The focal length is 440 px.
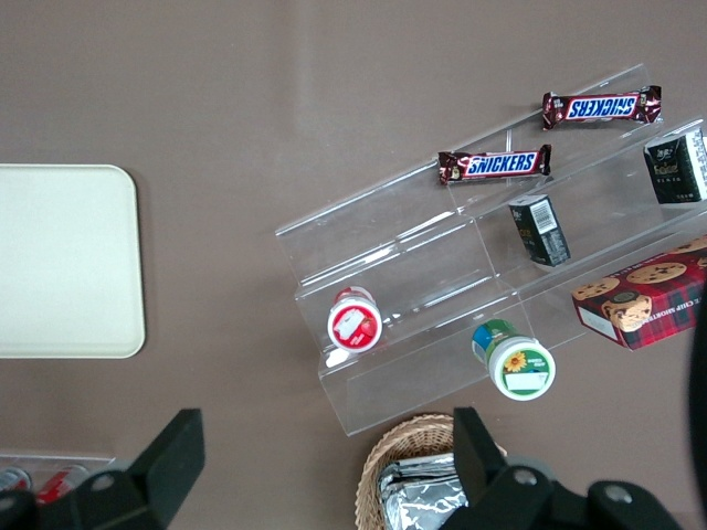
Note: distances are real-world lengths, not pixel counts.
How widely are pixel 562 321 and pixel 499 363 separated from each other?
0.217 m

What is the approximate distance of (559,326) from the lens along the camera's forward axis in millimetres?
522

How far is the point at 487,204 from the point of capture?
56.5 centimetres

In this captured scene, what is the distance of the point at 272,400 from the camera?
61.3cm

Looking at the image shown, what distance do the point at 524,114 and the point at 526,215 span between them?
0.181 m

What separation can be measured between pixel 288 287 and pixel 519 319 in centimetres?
29.3

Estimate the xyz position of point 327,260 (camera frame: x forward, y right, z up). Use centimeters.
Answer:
(58.2, -4.3, 0.2)

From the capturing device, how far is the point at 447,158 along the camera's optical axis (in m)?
0.530

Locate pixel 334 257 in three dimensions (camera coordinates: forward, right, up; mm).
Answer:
(582, -34, 5)

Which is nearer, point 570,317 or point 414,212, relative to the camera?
point 570,317

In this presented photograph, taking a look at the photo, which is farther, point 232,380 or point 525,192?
point 232,380

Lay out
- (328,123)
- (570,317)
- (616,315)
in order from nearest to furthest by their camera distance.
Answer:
1. (616,315)
2. (570,317)
3. (328,123)

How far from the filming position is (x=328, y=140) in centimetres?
56.7

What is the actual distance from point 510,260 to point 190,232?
42.7 cm

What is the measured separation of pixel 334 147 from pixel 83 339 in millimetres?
427

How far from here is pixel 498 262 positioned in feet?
1.919

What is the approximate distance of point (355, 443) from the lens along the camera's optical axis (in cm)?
62.2

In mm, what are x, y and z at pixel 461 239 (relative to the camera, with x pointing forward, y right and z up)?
(585, 135, 30)

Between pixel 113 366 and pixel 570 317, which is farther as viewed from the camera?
pixel 113 366

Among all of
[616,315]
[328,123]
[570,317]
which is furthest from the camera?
[328,123]

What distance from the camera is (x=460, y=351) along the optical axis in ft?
1.693

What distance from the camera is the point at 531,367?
13.60 inches

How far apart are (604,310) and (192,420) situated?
0.354 meters
